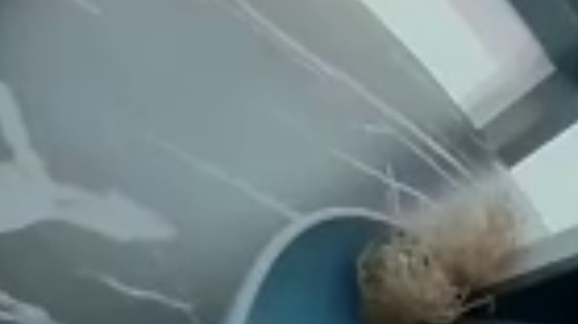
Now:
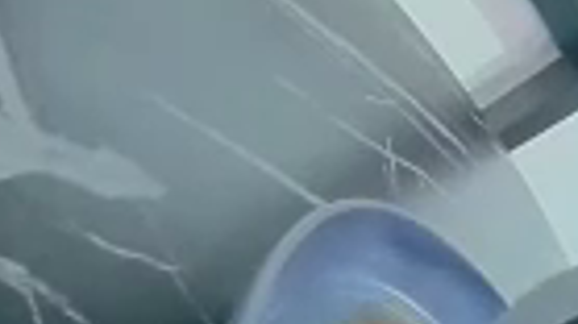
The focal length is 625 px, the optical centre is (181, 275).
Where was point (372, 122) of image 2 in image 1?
[371, 151]
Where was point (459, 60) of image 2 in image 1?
[454, 81]
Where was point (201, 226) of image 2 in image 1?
[211, 263]
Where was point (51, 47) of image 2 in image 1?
[59, 98]
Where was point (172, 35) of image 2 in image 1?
[173, 78]
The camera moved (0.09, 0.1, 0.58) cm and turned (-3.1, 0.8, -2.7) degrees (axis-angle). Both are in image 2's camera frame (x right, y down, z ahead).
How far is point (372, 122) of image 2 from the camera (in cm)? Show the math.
In image 1: (371, 151)
Lens distortion: too large to triangulate
Estimated depth ≈ 34.0 cm
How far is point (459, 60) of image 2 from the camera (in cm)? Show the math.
In image 1: (454, 81)
Lens distortion: too large to triangulate
Estimated depth ≈ 100.7 cm
